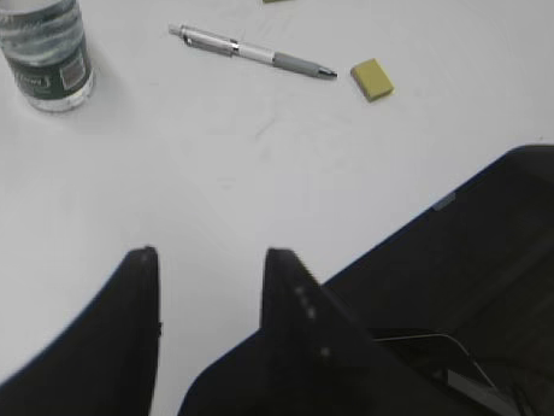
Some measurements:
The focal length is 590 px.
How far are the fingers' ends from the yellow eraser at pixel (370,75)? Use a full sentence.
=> The gap from the gripper tips to the yellow eraser at pixel (370,75) is around 16.1 inches.
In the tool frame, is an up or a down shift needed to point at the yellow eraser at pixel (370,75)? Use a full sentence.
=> To aim directly at the yellow eraser at pixel (370,75), the end effector must shift, in its own frame, down.
